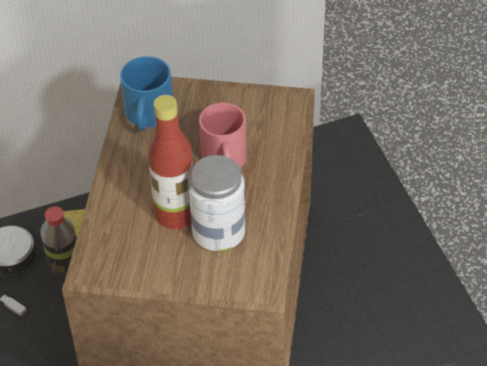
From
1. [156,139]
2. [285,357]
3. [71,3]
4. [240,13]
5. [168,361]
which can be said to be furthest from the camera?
[240,13]

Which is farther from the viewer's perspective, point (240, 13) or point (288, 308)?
point (240, 13)

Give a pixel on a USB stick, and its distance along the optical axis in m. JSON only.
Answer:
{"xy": [13, 305], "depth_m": 2.033}

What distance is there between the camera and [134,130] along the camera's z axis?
1.903 meters

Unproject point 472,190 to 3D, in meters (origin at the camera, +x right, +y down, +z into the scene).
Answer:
(0.569, 0.018, 3.059)

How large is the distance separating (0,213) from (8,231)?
369mm

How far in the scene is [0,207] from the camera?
2446mm

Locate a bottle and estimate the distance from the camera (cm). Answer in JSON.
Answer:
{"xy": [58, 241], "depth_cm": 200.5}

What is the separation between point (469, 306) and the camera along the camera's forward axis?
6.655 feet

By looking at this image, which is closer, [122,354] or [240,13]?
[122,354]

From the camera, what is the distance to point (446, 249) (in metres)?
2.942

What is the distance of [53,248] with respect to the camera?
2.019 meters

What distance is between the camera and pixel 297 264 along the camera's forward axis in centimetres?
207.5

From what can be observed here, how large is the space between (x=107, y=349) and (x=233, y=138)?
36.2cm

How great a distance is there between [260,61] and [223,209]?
0.789 meters

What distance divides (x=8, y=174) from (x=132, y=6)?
44.2cm

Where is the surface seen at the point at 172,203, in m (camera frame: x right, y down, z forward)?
(-0.100, 0.028, 1.731)

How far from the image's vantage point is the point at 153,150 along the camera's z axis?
1.670 m

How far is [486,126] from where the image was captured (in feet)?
10.491
